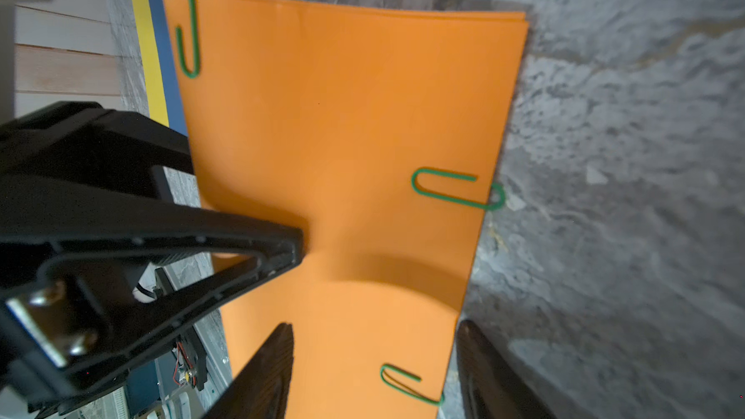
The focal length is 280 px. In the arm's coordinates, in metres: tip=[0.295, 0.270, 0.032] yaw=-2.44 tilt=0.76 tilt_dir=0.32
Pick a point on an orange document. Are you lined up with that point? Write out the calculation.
Orange document: pixel (340, 106)
Going straight down, the gripper lands at: (402, 318)
Gap right in the picture ≈ -0.018 m
Gap up in the picture ≈ 0.072 m
Picture right, in the arm's axes = (cos(yaw), sin(yaw)) = (cos(-2.44), sin(-2.44)) = (-0.764, -0.645)
Picture up, in the arm's axes = (-sin(yaw), cos(yaw)) = (0.645, -0.764)
Move = gap right × picture right + gap up × picture up = -0.018 × (-0.764, -0.645) + 0.072 × (0.645, -0.764) = (0.060, -0.043) m
Target = tip + move = (0.295, 0.270) + (0.060, -0.043) = (0.355, 0.227) m
Length of the move = √(0.060² + (-0.043)²) = 0.074 m
Lined up (within 0.02 m)? 0.074 ≥ 0.02, so no
